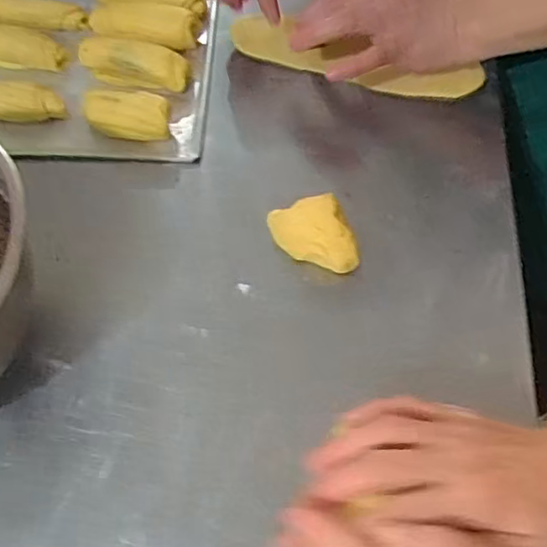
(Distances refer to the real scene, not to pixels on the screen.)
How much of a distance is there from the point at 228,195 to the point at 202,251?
0.056 meters

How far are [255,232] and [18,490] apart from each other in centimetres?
23.5

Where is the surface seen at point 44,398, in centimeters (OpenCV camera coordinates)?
(-14.8, 8.1, 39.2)

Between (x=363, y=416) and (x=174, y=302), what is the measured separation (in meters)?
0.162

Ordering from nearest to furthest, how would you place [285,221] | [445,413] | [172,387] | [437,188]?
[445,413], [172,387], [285,221], [437,188]

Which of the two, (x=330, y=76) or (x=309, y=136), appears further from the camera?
(x=309, y=136)

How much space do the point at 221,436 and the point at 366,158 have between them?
257 millimetres

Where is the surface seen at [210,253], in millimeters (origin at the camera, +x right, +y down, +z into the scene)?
(-47, -15, 453)

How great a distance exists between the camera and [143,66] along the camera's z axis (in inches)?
19.87

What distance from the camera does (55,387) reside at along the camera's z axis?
39.7 cm

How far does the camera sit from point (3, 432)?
1.238 ft

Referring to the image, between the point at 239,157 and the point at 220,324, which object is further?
the point at 239,157

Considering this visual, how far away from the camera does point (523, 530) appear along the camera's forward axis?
0.283 metres

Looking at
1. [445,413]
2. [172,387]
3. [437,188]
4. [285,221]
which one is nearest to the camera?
[445,413]

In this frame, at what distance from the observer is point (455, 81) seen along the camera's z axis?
1.740ft

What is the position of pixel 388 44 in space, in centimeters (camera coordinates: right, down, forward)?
(8.7, -17.5, 46.4)

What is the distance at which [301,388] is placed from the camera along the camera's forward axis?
15.78 inches

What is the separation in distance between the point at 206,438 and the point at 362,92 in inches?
12.80

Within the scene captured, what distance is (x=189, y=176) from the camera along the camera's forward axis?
48.8 centimetres

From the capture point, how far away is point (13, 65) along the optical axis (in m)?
0.520

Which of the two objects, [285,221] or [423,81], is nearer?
[285,221]

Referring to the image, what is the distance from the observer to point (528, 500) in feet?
0.943

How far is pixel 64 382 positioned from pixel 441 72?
39.5cm
